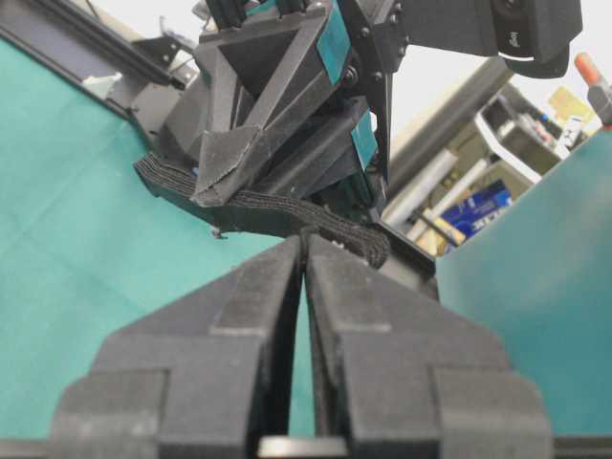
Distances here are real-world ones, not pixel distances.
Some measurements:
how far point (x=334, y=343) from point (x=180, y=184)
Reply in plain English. The distance is about 146 millimetres.
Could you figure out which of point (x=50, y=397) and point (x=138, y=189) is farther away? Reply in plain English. Point (x=138, y=189) is the farther one.
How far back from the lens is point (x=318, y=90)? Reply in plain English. Roughly 237 millimetres.
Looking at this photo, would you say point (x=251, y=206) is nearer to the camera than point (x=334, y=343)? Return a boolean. false
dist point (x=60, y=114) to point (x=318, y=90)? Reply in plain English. My estimate is 464 millimetres.
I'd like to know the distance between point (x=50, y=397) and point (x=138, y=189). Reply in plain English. It's about 270 millimetres.
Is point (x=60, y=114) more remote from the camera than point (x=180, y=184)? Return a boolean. true
